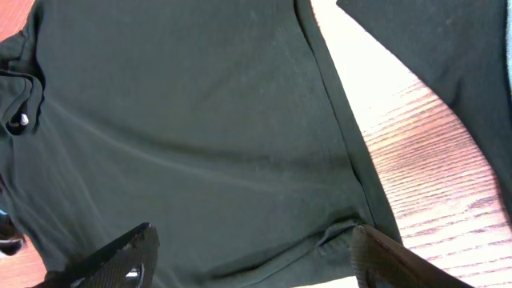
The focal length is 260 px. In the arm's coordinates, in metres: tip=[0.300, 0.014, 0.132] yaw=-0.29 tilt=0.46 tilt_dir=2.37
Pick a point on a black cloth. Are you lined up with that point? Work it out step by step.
Black cloth: pixel (190, 134)
Going straight down, the gripper lands at: (321, 150)
Gap right in the image ≈ -0.139 m
Gap up in the image ≈ 0.001 m
Image right, in the arm's axes = (cos(yaw), sin(yaw)) = (cos(-0.29), sin(-0.29)) = (0.958, -0.286)
Image up, in the arm's axes = (-sin(yaw), cos(yaw)) = (0.286, 0.958)
Move = gap right · image right + gap up · image up = -0.139 · (0.958, -0.286) + 0.001 · (0.286, 0.958) = (-0.133, 0.041) m
Goal = tip + move = (0.300, 0.014) + (-0.133, 0.041) = (0.167, 0.055) m
Length of the move = √((-0.133)² + 0.041²) = 0.139 m
Lined up (within 0.02 m)? 0.139 ≥ 0.02, so no
